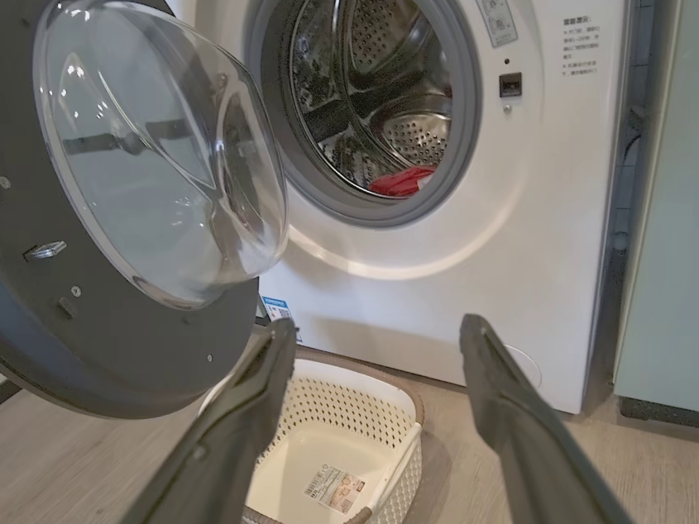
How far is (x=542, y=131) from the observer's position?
0.400 m

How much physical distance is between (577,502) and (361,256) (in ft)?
1.972

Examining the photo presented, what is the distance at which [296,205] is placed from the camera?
2.188 feet

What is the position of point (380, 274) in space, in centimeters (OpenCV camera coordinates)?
(5.1, 2.2, 64.0)

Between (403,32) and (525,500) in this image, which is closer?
(525,500)

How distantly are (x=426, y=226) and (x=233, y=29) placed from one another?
37.4cm

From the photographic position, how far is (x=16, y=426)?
919 mm

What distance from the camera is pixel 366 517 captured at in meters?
0.380

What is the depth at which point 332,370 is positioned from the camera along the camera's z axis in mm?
630

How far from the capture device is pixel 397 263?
0.619 m

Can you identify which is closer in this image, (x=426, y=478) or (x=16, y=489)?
(x=426, y=478)

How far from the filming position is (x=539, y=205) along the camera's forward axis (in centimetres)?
44.2

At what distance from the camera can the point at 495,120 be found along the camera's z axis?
1.427 ft

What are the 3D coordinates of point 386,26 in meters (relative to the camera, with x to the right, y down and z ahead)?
(0.069, -0.434, 0.735)

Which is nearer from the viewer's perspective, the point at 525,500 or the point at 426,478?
the point at 525,500

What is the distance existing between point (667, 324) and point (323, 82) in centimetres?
69.5

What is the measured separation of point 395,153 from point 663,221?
1.853 ft

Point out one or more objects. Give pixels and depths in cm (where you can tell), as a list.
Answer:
- white front-load washer [548,213]: 44.2 cm
- clothes [404,182]
